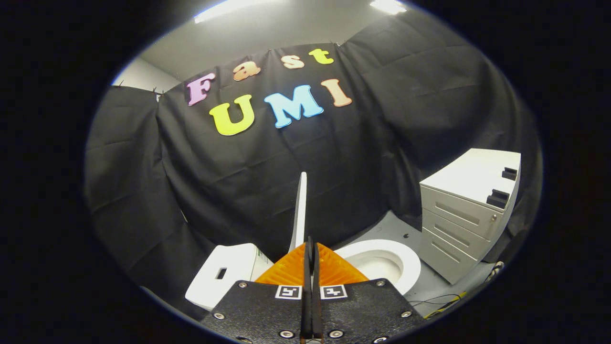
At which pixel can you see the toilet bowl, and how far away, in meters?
[386,260], 0.407 meters

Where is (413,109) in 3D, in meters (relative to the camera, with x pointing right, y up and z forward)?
(0.702, 0.546, 0.814)

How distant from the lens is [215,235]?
2.969 ft

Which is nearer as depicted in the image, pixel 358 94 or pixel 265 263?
pixel 265 263

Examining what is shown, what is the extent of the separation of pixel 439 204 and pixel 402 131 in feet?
2.544

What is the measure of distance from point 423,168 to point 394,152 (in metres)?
0.285

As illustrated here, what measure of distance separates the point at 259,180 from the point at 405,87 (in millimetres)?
1263

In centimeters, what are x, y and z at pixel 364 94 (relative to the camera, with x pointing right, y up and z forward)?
(42.6, 77.5, 105.3)

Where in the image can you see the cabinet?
(470, 201)

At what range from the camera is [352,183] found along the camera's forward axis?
1.146 metres

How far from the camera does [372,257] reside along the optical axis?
446mm

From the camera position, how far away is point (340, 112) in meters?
1.077

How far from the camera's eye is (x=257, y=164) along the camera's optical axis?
964 mm

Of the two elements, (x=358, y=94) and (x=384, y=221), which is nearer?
(x=358, y=94)

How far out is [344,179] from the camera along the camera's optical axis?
1.127m

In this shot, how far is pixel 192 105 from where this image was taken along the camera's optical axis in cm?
80.2

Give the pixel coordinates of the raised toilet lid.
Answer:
[300,210]

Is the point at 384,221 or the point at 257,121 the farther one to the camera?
the point at 384,221

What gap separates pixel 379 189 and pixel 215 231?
1336 millimetres

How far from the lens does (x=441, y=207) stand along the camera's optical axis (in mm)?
421
